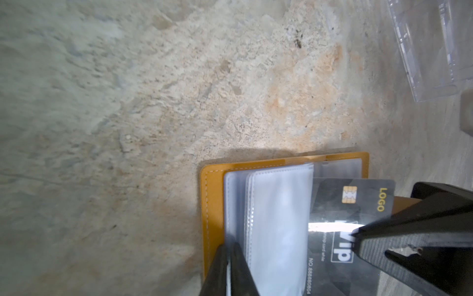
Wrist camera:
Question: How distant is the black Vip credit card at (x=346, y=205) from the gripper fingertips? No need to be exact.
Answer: 9 cm

